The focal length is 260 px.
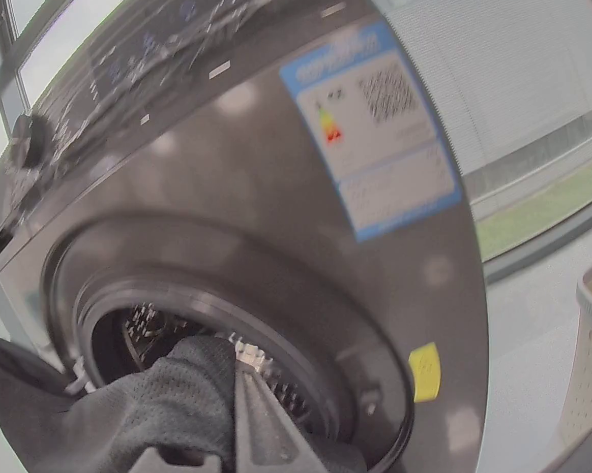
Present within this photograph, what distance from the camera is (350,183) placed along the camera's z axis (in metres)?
0.151

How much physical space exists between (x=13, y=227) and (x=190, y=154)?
269 millimetres

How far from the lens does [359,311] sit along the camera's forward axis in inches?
7.09

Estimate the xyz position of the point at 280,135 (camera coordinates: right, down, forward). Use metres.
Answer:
(-0.007, -0.057, 0.146)

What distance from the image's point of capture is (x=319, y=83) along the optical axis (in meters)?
0.135

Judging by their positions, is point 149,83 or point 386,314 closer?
point 149,83

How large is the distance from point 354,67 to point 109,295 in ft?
0.897

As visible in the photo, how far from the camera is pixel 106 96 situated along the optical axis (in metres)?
0.138

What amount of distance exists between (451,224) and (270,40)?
14.7 centimetres

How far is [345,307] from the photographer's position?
0.595ft

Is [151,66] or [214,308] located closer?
[151,66]

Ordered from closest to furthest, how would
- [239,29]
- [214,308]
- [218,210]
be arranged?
[239,29] < [218,210] < [214,308]

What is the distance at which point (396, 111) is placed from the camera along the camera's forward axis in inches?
5.38

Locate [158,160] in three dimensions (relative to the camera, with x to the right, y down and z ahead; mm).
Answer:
(-90, -52, 157)

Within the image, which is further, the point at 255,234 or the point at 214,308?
the point at 214,308

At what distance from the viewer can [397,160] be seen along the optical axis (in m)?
0.145

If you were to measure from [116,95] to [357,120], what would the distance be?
0.157 meters

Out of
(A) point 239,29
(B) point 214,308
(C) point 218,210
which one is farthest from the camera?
(B) point 214,308

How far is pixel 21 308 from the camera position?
0.848ft

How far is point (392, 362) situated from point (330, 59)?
0.672 ft

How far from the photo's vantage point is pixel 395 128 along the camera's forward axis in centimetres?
14.0

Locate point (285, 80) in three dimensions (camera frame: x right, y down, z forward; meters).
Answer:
(-0.002, -0.087, 0.136)

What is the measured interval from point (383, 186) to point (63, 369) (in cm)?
47.2
